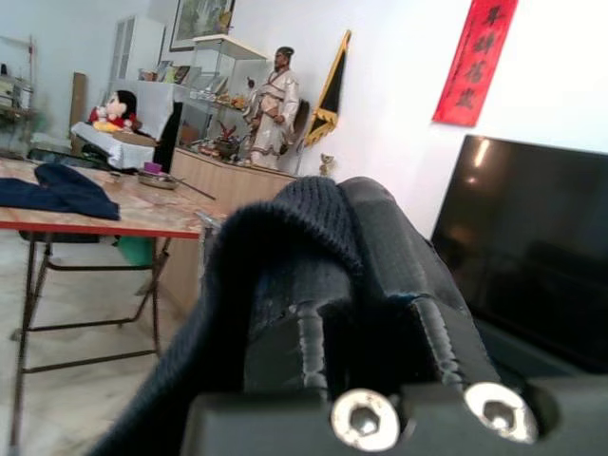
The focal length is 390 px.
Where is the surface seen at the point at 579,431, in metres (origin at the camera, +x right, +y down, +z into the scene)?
(0.040, 0.030, 0.056)

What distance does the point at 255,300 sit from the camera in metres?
0.072

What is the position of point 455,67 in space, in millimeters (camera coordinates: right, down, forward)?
(606, -630, 1536)

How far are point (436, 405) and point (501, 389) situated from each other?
0.011 meters

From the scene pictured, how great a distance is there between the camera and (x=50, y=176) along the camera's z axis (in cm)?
118.4

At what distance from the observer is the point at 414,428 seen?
0.061 meters

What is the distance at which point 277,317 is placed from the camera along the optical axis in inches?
2.90

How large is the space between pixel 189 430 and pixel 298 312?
2.7 centimetres

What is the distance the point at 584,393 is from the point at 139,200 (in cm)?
145.5

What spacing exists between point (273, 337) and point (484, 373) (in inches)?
1.56

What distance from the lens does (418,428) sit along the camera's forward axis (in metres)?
0.061

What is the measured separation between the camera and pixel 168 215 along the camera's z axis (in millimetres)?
1290

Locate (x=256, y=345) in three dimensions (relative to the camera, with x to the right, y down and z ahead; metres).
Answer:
(-0.009, 0.023, 0.075)

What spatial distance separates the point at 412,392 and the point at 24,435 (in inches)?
57.23

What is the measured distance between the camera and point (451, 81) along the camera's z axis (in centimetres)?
154.3

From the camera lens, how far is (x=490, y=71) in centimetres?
143.2

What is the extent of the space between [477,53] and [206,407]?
1.718 meters

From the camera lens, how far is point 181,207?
145.9 cm
